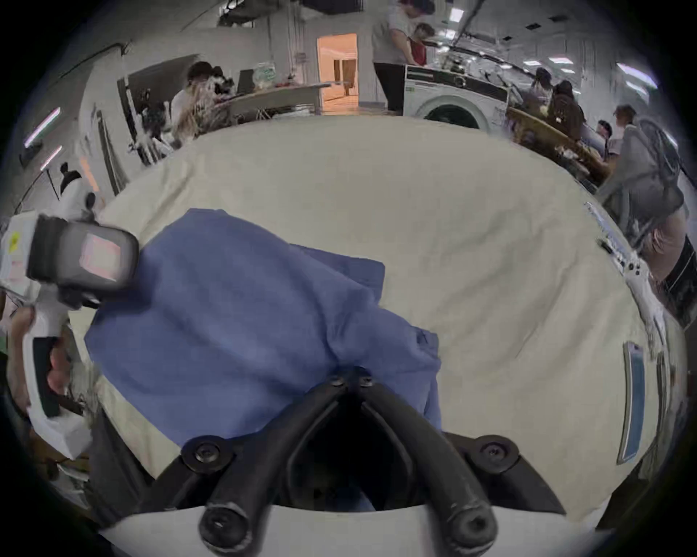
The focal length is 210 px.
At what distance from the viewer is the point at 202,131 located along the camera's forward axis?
3.513 ft

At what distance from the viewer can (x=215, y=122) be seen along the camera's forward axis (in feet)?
3.539

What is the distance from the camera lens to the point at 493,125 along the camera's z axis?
0.745m

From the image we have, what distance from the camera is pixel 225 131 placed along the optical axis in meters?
0.762

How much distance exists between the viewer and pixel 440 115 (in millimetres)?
842

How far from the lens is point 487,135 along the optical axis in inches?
23.18

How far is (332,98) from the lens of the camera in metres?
4.354

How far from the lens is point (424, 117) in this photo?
0.885 m
